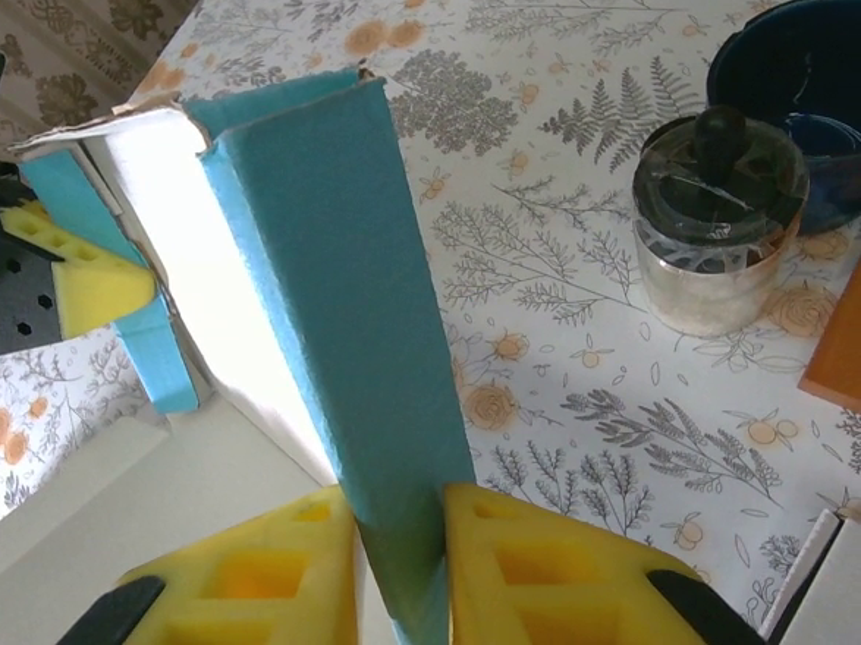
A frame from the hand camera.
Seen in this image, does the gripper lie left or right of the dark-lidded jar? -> left
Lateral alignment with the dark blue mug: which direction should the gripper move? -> right
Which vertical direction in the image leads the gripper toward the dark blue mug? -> up
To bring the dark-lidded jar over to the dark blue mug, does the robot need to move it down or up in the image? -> up
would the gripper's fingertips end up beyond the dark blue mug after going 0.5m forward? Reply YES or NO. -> YES
